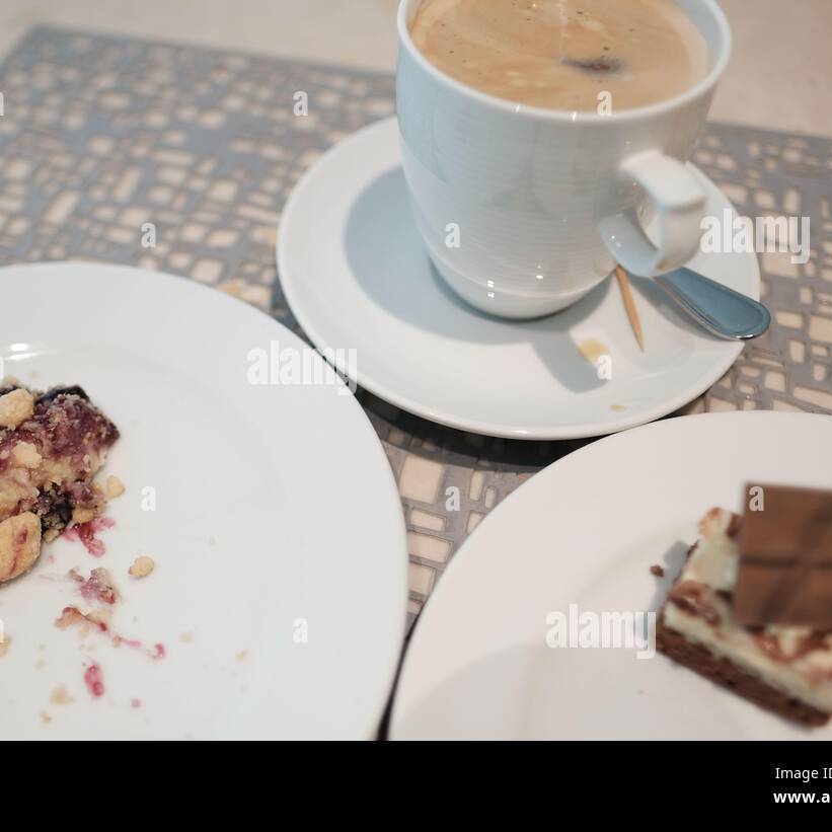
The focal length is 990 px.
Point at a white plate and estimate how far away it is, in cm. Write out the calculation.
Pixel: (463, 344)
Opposite edges: (281, 245), (696, 395)
Apparent size = √((696 - 281)² + (395 - 245)²) = 441 px
Physical size ≈ 13.5 cm
Distance from the camera = focal length × physical size / apparent size = 990 × 13.5 / 441 = 30.3 cm
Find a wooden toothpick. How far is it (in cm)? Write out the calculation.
Pixel: (630, 304)
Opposite edges: (618, 267), (643, 352)
Apparent size = √((643 - 618)² + (352 - 267)²) = 89 px
Physical size ≈ 2.7 cm
Distance from the camera = focal length × physical size / apparent size = 990 × 2.7 / 89 = 30.0 cm
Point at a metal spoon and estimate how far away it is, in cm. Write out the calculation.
Pixel: (715, 304)
Opposite edges: (659, 276), (764, 329)
Apparent size = √((764 - 659)² + (329 - 276)²) = 118 px
Physical size ≈ 3.5 cm
Distance from the camera = focal length × physical size / apparent size = 990 × 3.5 / 118 = 29.4 cm
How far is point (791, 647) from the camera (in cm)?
21.8
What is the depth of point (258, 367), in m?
0.283
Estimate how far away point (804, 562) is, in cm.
21.5
